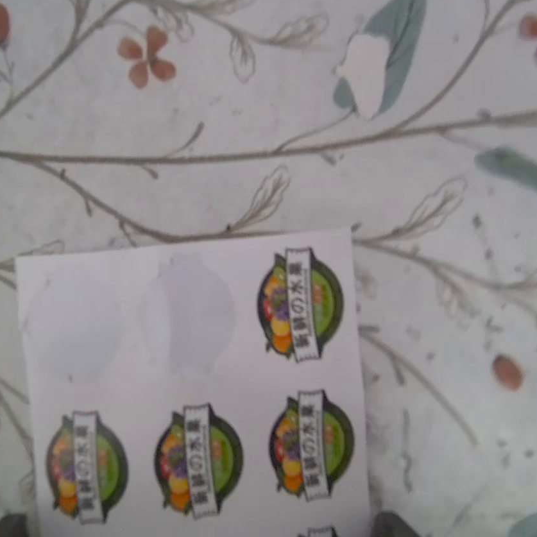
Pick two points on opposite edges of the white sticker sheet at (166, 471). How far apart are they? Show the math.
Actual size ≈ 7.2 cm
Endpoints: (37, 483), (366, 454)
Apparent size = sqrt((366 - 37)^2 + (483 - 454)^2) = 330 px
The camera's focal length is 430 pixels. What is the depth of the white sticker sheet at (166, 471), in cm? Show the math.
Distance = focal length * actual size / apparent size = 430 * 7.2 / 330 = 9.4 cm
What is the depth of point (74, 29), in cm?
9.2
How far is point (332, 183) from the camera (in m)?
0.092
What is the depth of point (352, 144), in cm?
9.2
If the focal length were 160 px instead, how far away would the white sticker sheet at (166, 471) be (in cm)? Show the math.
Distance = focal length * actual size / apparent size = 160 * 7.2 / 330 = 3.5 cm
